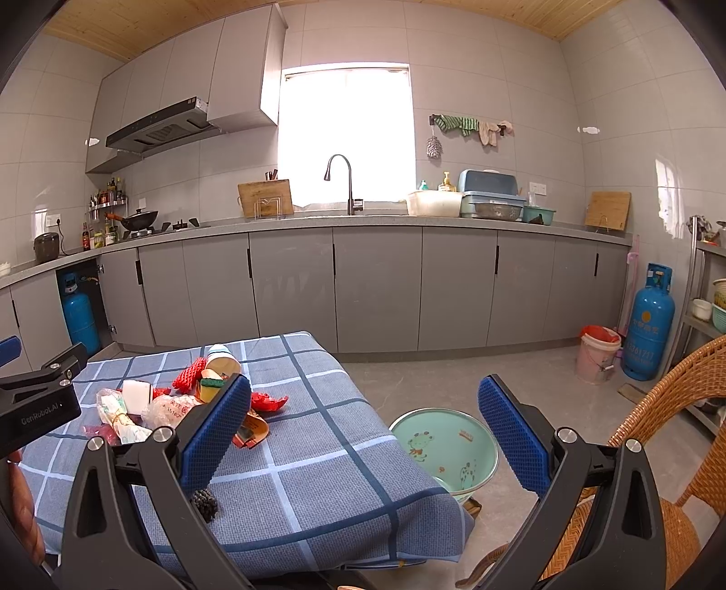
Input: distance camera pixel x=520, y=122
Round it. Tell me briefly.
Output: Along the camera's viewing axis, pixel x=520, y=122 is 1.57 metres out.
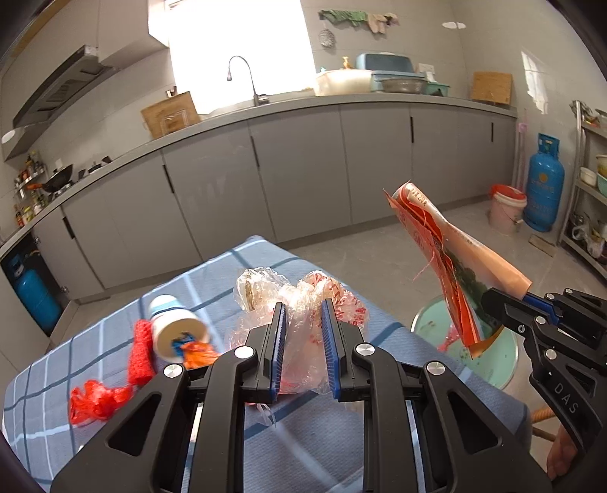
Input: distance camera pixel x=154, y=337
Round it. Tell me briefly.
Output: Along the camera's viewing axis, pixel x=154, y=337 is 0.22 metres out.
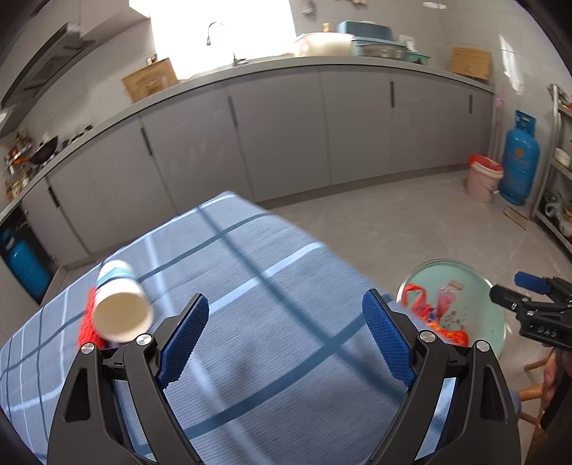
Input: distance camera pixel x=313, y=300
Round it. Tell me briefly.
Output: Along the camera's viewing axis, pixel x=313, y=300 is 0.20 metres out.
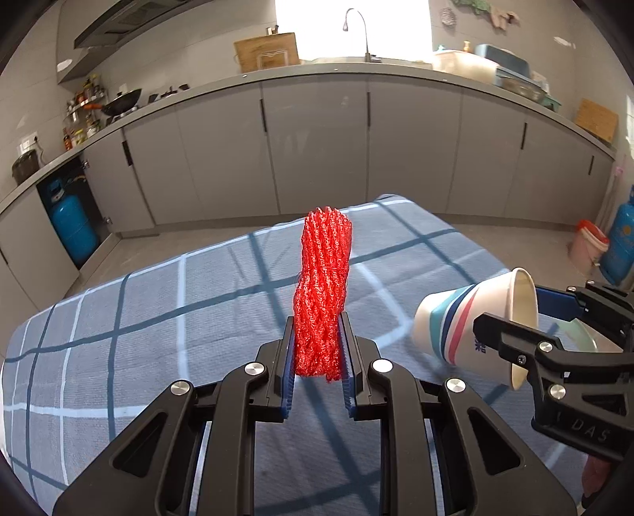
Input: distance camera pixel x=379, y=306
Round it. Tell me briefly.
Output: Along the camera's viewing axis, pixel x=379, y=306 is 0.23 metres out.
